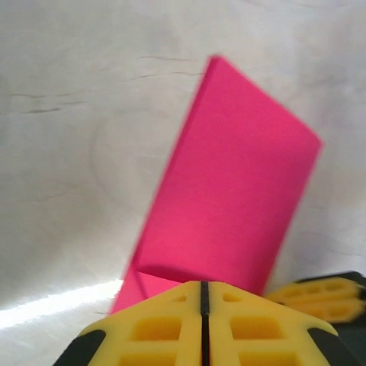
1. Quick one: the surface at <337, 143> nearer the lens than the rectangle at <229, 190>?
No
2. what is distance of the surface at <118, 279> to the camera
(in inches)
4.7
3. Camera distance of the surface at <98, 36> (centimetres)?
9.9
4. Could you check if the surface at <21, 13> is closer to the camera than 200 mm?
Yes
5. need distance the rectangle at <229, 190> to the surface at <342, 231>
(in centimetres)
13.5
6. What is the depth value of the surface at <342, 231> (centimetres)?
22.7
